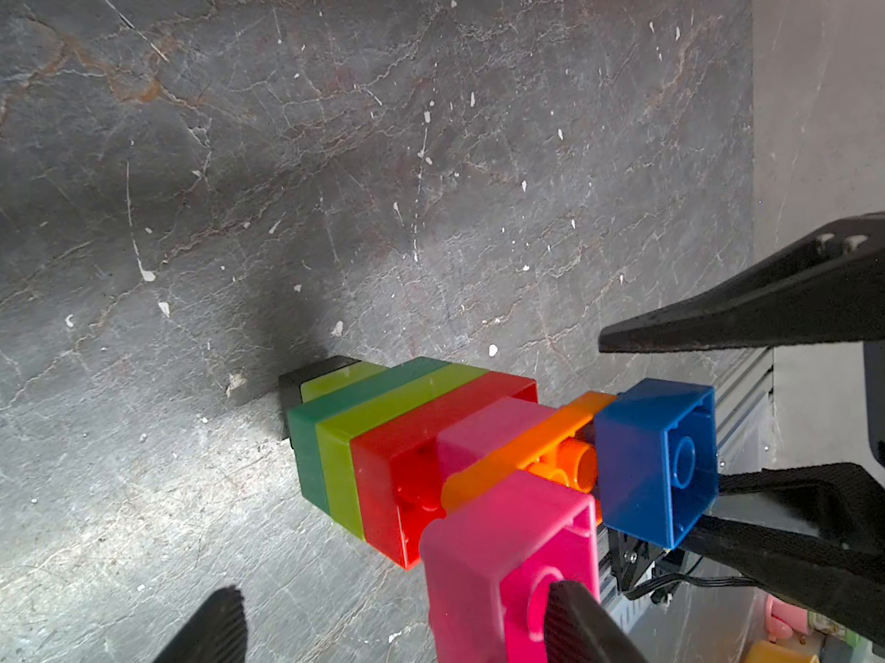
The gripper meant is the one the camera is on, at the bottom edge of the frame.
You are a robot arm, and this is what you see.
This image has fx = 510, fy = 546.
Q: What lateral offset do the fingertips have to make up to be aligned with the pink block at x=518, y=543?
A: Right 2.2 cm.
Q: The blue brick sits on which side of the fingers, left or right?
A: Right.
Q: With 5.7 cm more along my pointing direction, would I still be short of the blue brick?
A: No.
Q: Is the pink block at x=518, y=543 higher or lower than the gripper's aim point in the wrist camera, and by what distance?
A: Up 1.4 cm.
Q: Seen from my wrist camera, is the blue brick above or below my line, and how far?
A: Up 1.1 cm.
